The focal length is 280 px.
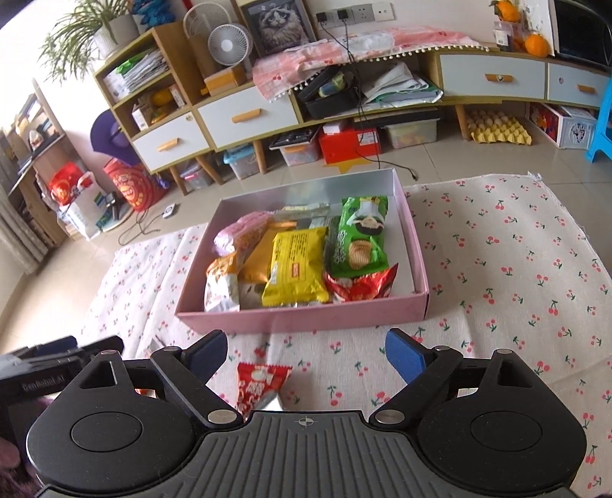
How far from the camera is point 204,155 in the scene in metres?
1.149

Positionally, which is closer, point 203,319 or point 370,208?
point 203,319

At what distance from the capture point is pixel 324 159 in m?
1.120

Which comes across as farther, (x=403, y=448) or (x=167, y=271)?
(x=167, y=271)

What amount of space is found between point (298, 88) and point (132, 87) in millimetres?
694

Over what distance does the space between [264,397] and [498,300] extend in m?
0.234

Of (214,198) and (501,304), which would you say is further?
(214,198)

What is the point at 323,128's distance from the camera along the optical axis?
1010 millimetres

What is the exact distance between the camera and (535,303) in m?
0.213

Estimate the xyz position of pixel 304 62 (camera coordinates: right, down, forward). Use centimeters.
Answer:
(-1.1, -68.6, 79.9)

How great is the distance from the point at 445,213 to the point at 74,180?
6.160ft

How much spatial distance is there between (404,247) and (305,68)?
81.8cm

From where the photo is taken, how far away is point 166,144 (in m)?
1.049

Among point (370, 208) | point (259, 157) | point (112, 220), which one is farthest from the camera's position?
point (112, 220)

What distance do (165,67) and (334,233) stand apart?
3.346 feet

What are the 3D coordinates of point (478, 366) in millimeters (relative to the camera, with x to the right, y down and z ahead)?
(55, 32, 75)

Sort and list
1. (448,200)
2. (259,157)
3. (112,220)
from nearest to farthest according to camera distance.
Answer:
(448,200) → (259,157) → (112,220)

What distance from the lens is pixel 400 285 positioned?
277 mm

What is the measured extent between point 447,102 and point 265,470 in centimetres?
111.2

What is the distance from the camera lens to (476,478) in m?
0.034

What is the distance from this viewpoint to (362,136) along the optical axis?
98.1 centimetres

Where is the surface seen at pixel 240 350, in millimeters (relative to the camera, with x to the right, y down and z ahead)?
(-68, 88, 277)

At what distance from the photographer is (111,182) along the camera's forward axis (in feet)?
4.605
